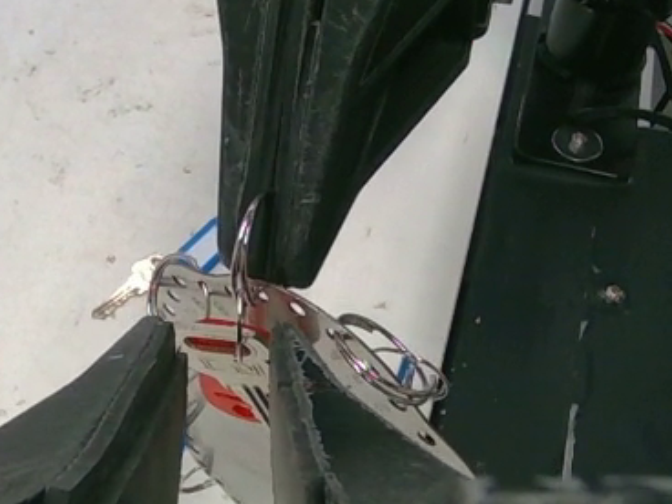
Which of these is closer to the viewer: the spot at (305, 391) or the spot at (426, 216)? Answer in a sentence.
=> The closer one is the spot at (305, 391).
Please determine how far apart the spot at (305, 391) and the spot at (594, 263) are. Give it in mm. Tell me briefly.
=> Estimated: 385 mm.
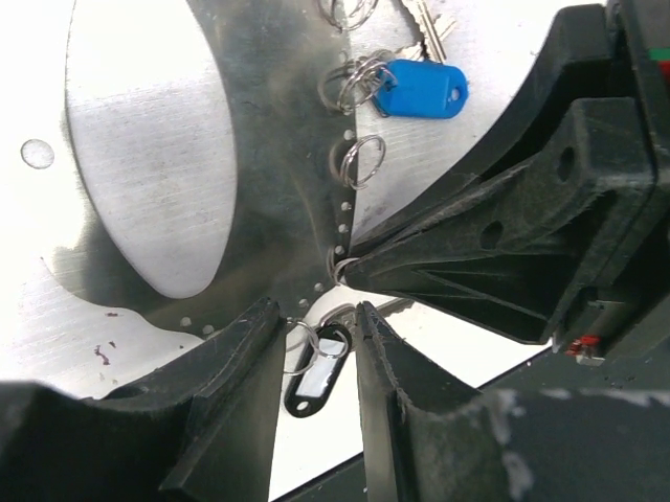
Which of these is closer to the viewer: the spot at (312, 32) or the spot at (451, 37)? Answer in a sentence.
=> The closer one is the spot at (312, 32).
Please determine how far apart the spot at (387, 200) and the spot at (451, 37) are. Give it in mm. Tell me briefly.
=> Estimated: 75 mm.
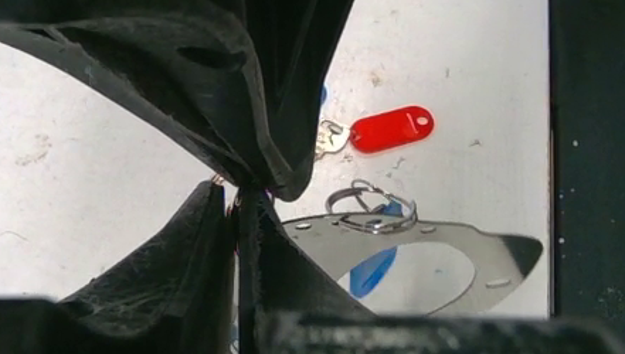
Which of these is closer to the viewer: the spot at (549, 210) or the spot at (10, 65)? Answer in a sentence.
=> The closer one is the spot at (549, 210).
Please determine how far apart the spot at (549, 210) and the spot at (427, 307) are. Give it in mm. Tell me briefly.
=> Estimated: 83 mm.
